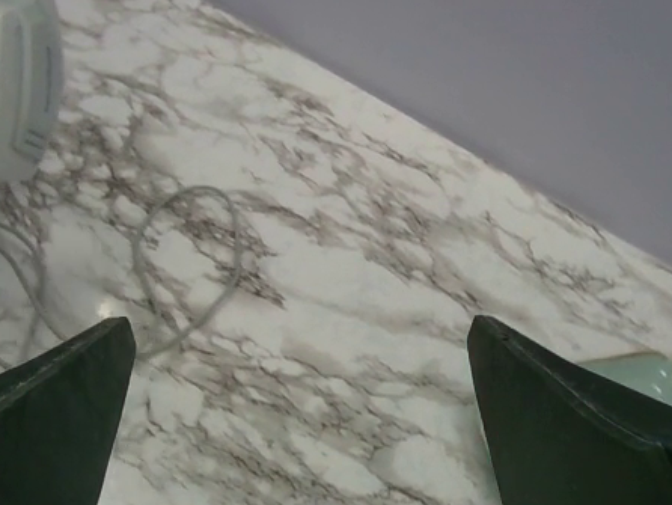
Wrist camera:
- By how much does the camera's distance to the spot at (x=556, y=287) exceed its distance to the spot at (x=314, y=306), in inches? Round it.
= 3
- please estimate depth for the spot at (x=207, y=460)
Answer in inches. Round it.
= 16
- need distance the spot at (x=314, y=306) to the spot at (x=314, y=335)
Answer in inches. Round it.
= 1
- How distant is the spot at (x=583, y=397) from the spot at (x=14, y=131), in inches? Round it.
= 13
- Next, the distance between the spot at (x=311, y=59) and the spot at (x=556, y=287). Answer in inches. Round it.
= 16
